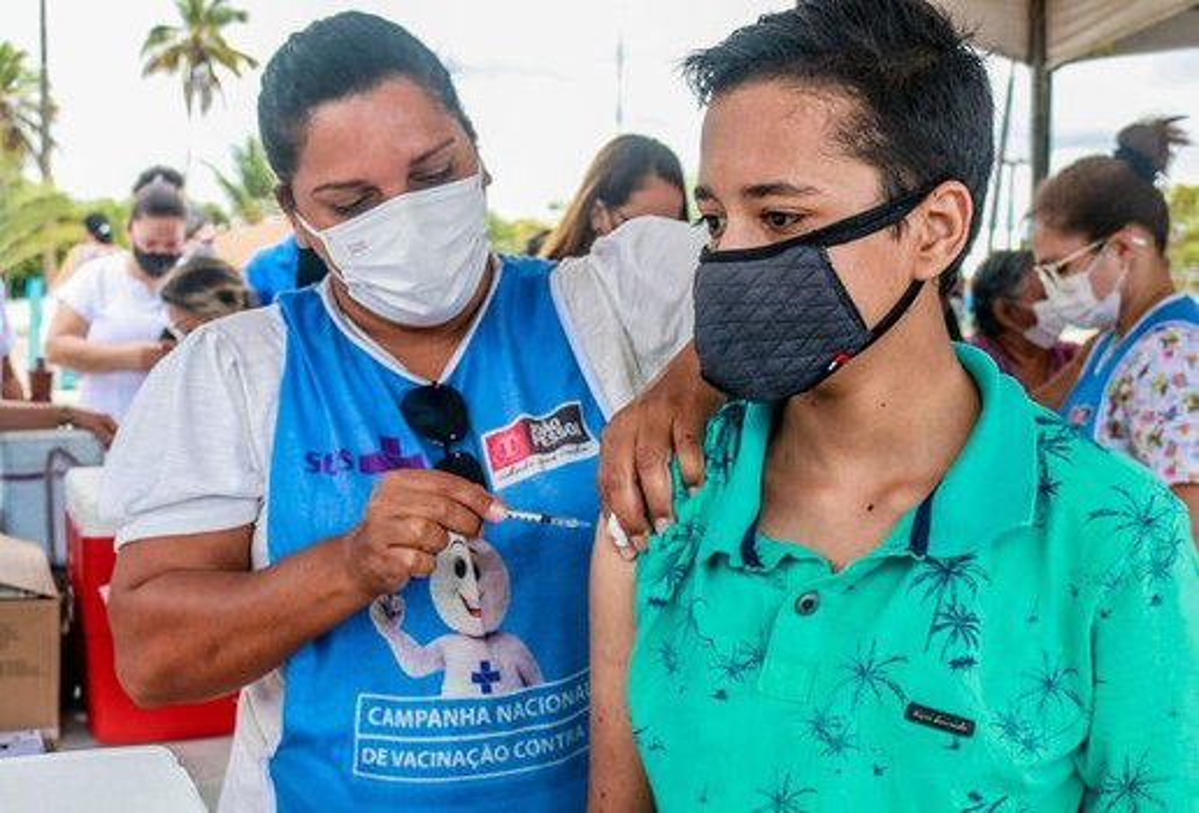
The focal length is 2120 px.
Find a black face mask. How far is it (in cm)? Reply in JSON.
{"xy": [786, 310], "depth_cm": 132.0}
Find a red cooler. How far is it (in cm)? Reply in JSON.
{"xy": [98, 635], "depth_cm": 257.2}
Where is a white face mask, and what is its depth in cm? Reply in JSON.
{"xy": [414, 252], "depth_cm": 153.2}
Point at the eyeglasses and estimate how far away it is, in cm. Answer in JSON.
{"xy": [442, 428], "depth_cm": 148.7}
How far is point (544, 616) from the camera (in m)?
1.492
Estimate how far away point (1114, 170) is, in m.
2.612
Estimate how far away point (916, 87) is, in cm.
131.0
